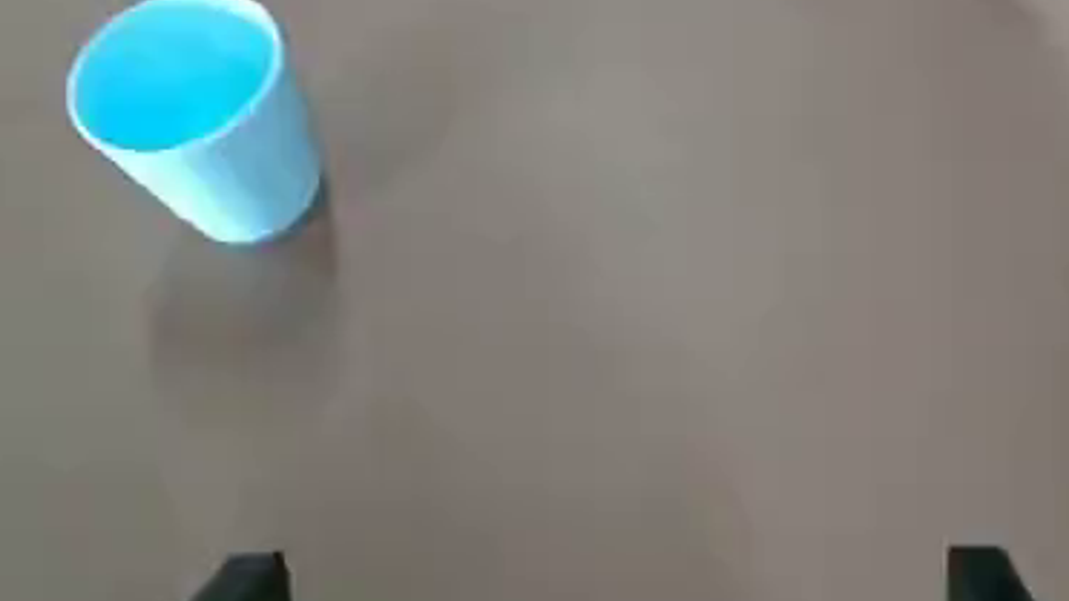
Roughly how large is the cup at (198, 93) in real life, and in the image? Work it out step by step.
Actual size ≈ 9.9 cm
Opposite edges: (111, 21), (314, 190)
Size in the image = √((314 − 111)² + (190 − 21)²) = 264 px
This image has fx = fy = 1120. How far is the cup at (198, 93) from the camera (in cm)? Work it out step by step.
Depth = focal length × actual size / size in the image = 1120 × 9.9 / 264 = 42.0 cm
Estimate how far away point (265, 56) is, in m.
0.430
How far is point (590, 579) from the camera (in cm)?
38.3
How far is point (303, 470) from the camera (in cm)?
40.7
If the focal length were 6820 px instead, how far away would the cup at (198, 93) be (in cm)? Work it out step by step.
Depth = focal length × actual size / size in the image = 6820 × 9.9 / 264 = 255.8 cm
